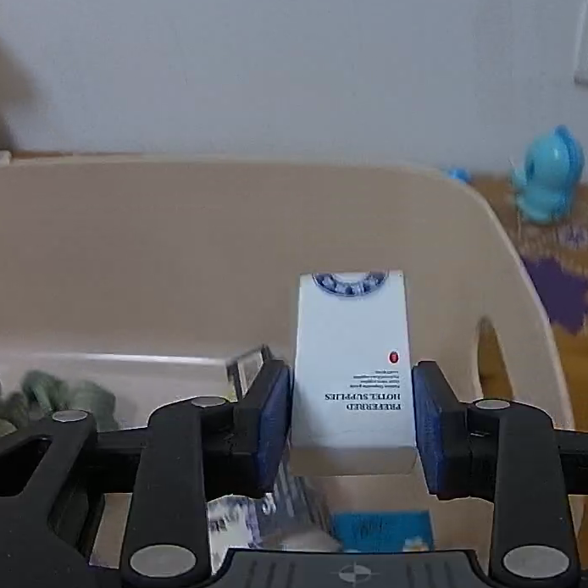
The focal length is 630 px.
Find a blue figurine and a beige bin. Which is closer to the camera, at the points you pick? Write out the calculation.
Blue figurine: at (548, 177), depth ≈ 45.3 cm
Beige bin: at (124, 273), depth ≈ 30.1 cm
Compare the depths: 30.1 < 45.3
Closer: beige bin
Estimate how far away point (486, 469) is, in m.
0.095
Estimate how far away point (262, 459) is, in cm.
9.6
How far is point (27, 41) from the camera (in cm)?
48.7
